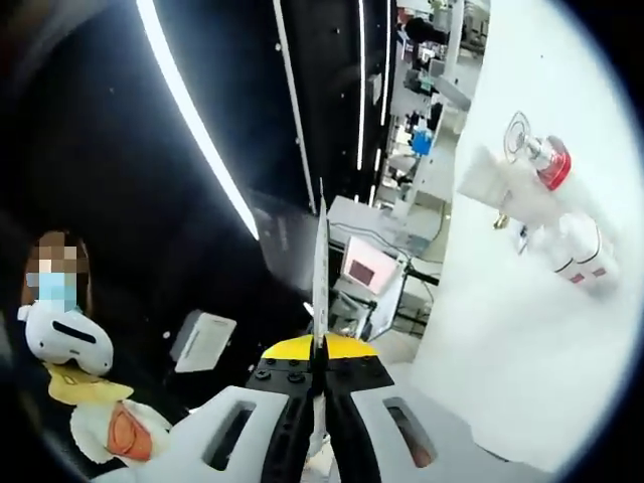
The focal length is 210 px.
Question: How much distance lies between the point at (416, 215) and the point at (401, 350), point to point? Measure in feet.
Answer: Roughly 9.0 feet in a straight line.

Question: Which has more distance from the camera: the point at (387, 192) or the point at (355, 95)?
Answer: Looks like the point at (387, 192).

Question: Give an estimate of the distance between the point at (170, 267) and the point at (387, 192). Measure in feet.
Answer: About 16.2 feet apart.

